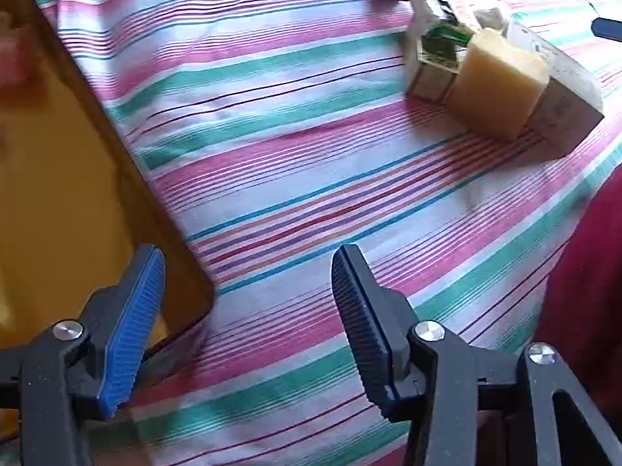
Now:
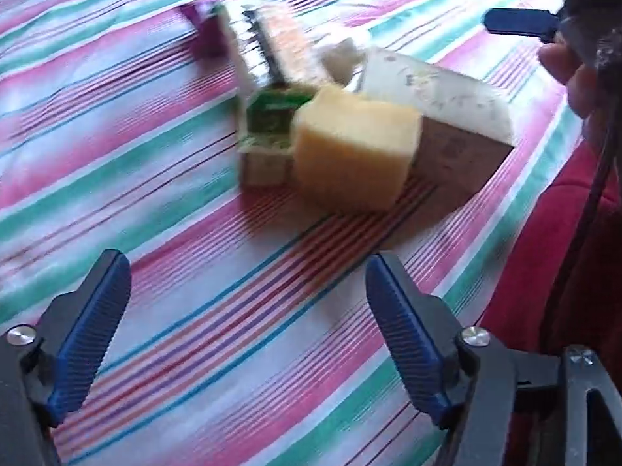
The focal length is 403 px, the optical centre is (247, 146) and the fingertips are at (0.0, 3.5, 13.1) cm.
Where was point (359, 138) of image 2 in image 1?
[513, 65]
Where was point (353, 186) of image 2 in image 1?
[498, 106]
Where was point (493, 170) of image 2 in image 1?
[582, 138]
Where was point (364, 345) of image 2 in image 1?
[490, 230]
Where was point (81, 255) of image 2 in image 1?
[275, 111]
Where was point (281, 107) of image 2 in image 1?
[450, 38]
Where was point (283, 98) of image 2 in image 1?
[453, 32]
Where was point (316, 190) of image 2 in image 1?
[466, 105]
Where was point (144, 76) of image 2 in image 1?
out of view
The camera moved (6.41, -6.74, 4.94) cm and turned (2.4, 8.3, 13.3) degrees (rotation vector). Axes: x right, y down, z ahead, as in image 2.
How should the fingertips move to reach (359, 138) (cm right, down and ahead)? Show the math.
In image 1: (513, 65)
Lens distortion: too large to triangulate
Estimated depth ~ 16.9 cm
Right of the camera = (x - centre x) * depth / focal length = (359 - 247) * 16.9 / 403 = 4.7 cm
Down from the camera = (y - centre y) * depth / focal length = (138 - 146) * 16.9 / 403 = -0.3 cm
From the fingertips = (right, down, depth) - fingertips = (4.7, -0.3, 16.9) - (0.0, 3.5, 13.1) = (4.7, -3.8, 3.8) cm
Would closing now pinch that exact spot? no
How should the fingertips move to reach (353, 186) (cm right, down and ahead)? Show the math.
In image 1: (498, 106)
Lens distortion: too large to triangulate
Estimated depth ~ 18.9 cm
Right of the camera ~ 5.2 cm
Down from the camera ~ 2.0 cm
From the fingertips = (right, down, depth) - fingertips = (5.2, 2.0, 18.9) - (0.0, 3.5, 13.1) = (5.2, -1.5, 5.8) cm
Would closing now pinch that exact spot? no
